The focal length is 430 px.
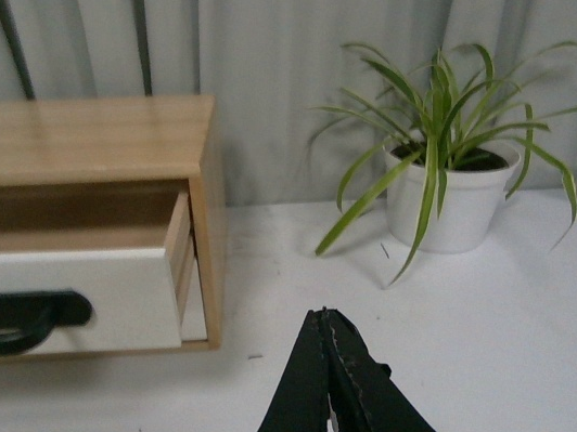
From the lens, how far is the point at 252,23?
0.583 meters

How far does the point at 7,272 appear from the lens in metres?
0.250

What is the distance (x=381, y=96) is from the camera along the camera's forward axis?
66.1cm

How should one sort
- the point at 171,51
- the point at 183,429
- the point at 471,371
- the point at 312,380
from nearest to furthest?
the point at 312,380
the point at 183,429
the point at 471,371
the point at 171,51

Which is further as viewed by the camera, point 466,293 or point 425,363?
point 466,293

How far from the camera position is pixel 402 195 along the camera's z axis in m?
0.606

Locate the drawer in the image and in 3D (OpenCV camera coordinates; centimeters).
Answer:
(122, 292), at (-10.5, 4.9, 26.6)

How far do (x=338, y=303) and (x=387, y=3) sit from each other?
0.415m

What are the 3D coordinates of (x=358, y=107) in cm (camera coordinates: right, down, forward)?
(10.6, -16.5, 66.6)

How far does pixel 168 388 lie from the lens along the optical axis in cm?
40.8

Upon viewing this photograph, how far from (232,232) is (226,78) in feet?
0.749

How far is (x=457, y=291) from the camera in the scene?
1.780 ft

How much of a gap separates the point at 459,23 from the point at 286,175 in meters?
0.333

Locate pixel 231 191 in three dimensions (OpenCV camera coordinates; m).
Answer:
(-0.096, -0.041, 0.720)

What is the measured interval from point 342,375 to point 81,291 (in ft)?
0.758

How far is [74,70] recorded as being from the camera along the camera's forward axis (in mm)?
585

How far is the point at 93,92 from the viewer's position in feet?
1.975

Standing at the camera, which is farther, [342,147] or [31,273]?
[342,147]
